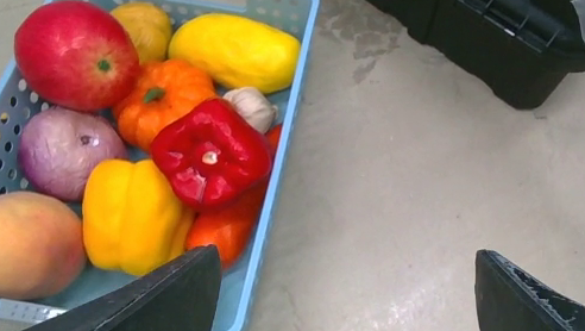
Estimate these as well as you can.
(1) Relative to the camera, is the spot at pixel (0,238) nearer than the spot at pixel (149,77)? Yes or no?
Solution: yes
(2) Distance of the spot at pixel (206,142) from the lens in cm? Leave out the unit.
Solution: 35.2
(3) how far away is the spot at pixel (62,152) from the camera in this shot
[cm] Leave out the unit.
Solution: 39.7
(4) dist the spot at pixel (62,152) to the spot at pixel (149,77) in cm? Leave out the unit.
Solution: 8.6
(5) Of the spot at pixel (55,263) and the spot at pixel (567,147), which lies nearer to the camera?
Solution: spot at pixel (55,263)
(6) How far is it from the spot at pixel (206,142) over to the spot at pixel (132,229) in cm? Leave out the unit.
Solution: 8.0
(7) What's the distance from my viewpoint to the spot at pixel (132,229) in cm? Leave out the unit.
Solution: 36.8
